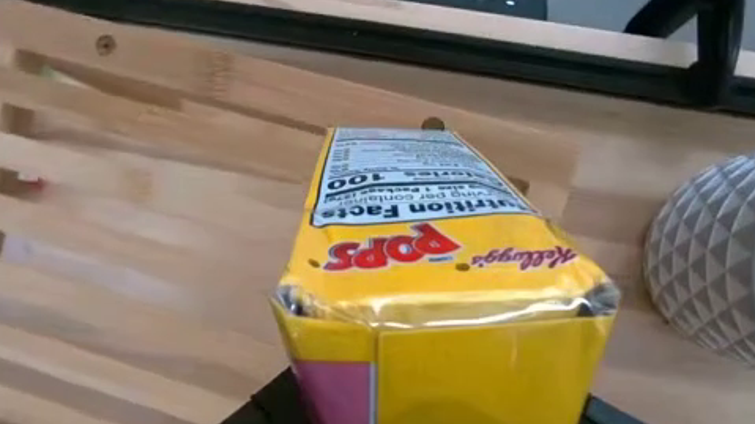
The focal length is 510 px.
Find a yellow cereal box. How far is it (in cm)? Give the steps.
Location: (445, 304)
Endpoints: (274, 302), (584, 400)
Apparent size = sqrt((584 - 274)**2 + (400 - 302)**2) = 325 px
Real size ~ 3.9 cm
Depth = focal length * real size / apparent size = 510 * 3.9 / 325 = 6.1 cm
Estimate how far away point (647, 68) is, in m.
0.33
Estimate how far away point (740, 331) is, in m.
0.25
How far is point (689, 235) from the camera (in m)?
0.28
